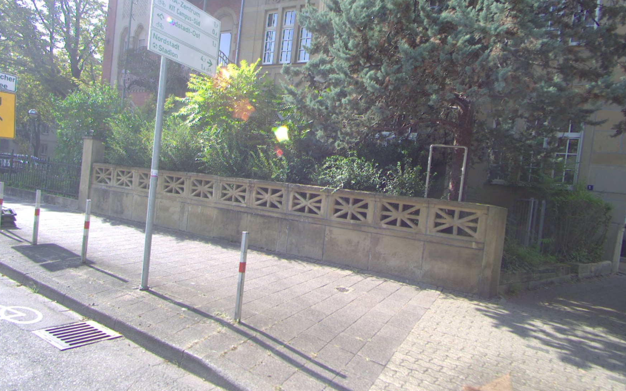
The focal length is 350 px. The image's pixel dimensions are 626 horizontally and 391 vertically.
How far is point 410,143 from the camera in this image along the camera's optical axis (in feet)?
26.8

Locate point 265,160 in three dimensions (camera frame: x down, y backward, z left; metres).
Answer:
(-0.74, -7.85, 1.05)

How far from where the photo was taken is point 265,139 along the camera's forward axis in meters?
9.10

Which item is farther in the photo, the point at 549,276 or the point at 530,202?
the point at 530,202

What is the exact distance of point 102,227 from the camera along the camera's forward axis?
821cm

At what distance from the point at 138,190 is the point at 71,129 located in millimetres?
3684

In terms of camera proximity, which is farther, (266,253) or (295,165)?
(295,165)

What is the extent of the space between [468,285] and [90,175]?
10.0 metres

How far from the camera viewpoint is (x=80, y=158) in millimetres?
10650

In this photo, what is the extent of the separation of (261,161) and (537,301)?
237 inches

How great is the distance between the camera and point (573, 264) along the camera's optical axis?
8.04 meters

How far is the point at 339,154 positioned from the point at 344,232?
8.44ft

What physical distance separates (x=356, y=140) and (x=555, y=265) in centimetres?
499

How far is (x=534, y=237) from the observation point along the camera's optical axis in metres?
8.35

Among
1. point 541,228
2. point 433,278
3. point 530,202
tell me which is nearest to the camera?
point 433,278

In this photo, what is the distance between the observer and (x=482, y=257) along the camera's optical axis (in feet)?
18.2

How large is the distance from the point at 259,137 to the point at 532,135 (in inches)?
244

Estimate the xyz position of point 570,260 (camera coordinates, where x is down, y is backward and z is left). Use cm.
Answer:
(148, -824, -609)

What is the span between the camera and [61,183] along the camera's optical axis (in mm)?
11516

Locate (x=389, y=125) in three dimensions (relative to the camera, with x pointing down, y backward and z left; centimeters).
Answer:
(-128, -667, -144)

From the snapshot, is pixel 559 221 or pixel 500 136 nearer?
pixel 500 136

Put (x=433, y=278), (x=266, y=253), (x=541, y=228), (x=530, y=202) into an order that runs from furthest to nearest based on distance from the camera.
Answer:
(x=530, y=202)
(x=541, y=228)
(x=266, y=253)
(x=433, y=278)

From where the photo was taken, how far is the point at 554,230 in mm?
8593
